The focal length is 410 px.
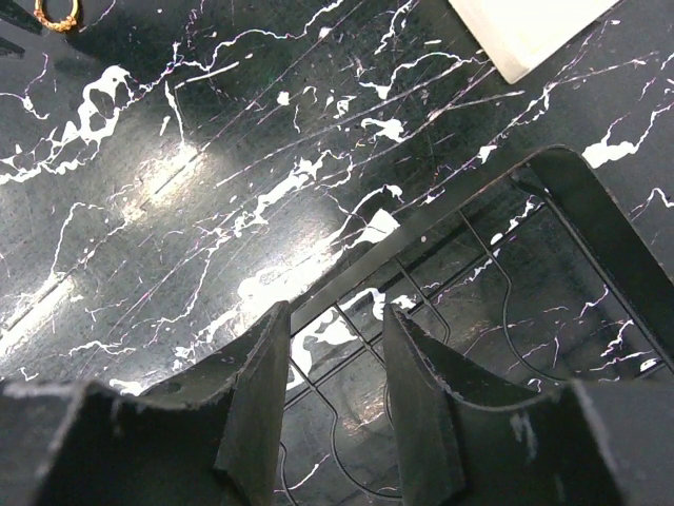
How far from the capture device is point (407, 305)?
0.218 meters

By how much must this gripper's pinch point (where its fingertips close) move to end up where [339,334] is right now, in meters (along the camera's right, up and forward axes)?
(0.001, -0.023, 0.076)

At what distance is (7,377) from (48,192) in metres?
0.123

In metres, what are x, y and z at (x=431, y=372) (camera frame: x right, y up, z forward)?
(0.018, -0.024, 0.084)

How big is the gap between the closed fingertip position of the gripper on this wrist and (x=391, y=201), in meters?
0.081

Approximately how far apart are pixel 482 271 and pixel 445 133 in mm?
71

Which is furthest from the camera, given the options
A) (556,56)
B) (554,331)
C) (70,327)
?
(70,327)

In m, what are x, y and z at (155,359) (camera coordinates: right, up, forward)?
(-0.109, -0.060, 0.241)

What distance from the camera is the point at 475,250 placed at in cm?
20.8

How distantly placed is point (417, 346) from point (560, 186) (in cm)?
10.0

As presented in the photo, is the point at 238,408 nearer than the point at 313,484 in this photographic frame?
Yes

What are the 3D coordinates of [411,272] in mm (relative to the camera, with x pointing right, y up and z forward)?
(36, -8, 214)

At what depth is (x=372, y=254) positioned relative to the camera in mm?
213

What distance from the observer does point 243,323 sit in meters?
0.230

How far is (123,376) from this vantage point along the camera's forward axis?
245 millimetres

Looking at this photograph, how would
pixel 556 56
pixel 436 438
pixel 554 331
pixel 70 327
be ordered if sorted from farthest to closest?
1. pixel 70 327
2. pixel 554 331
3. pixel 556 56
4. pixel 436 438

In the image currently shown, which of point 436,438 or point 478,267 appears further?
point 478,267

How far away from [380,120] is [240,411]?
0.163 metres

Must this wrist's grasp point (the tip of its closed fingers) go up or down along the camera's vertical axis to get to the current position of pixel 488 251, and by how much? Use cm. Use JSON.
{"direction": "up", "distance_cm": 2.2}

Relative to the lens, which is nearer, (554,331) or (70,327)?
(554,331)

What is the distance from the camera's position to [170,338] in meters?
0.237

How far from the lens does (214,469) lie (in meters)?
0.060

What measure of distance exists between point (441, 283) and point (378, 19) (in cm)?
13.2

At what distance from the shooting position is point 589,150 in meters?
0.194

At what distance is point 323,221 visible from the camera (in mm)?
214

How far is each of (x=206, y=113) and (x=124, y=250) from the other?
0.294 feet

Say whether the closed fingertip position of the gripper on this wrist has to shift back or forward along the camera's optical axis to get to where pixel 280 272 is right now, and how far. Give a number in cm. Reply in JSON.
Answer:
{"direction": "forward", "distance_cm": 7.3}
